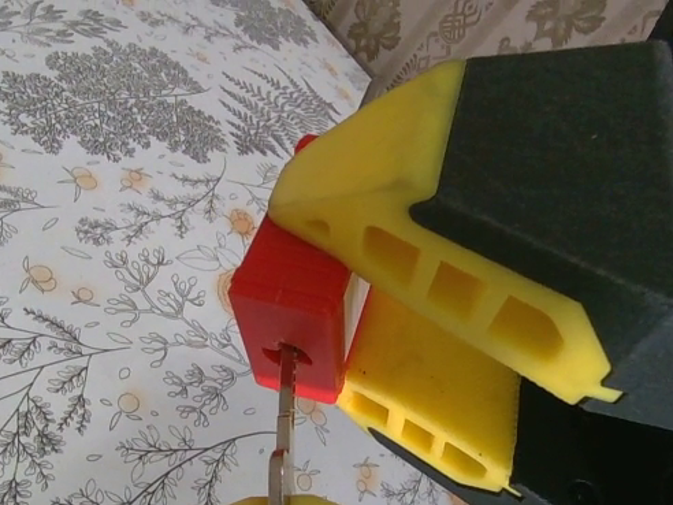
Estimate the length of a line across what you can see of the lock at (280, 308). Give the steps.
Physical size ≈ 2.1 cm
Endpoints: (232, 305), (344, 313)
Apparent size = sqrt((344 - 232)^2 + (313 - 305)^2) = 112 px
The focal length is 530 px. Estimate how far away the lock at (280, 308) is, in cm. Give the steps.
Distance from the camera = focal length * physical size / apparent size = 530 * 2.1 / 112 = 9.9 cm
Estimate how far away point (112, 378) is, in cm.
22.6
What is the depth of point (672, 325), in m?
0.060
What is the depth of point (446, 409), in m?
0.116
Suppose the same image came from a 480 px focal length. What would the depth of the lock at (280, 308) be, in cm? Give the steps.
Distance from the camera = focal length * physical size / apparent size = 480 * 2.1 / 112 = 9.0 cm
